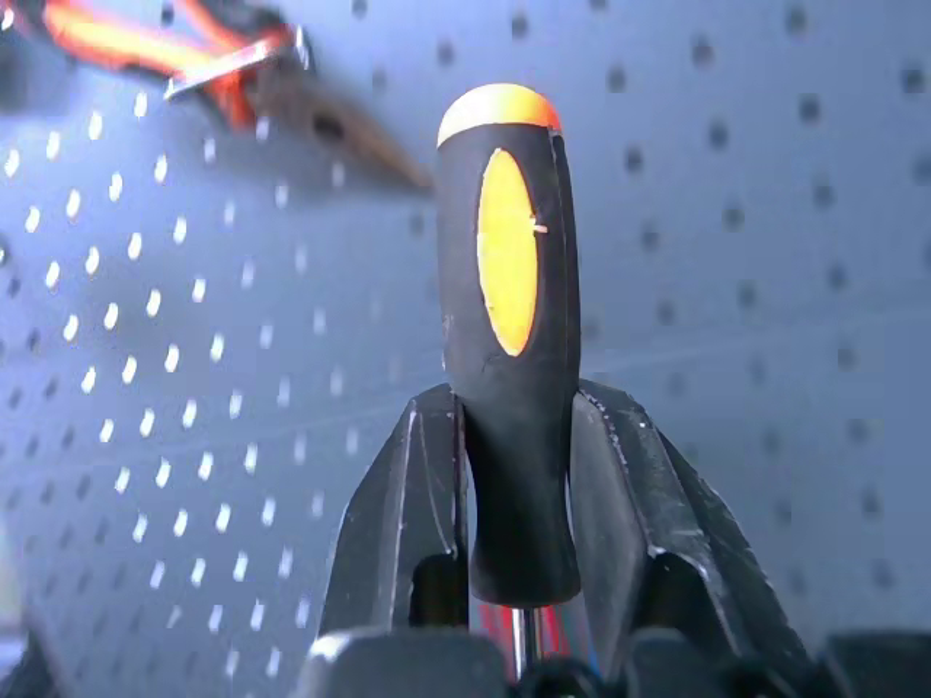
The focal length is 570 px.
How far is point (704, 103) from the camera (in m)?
0.17
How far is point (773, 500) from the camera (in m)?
0.18
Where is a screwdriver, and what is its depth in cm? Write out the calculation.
Pixel: (509, 265)
Edges: (449, 379), (578, 372)
Apparent span = sqrt((578 - 449)^2 + (379 - 372)^2) = 129 px
Real span: about 2.1 cm
Depth = focal length * real span / apparent span = 570 * 2.1 / 129 = 9.3 cm
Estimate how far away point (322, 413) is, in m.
0.21
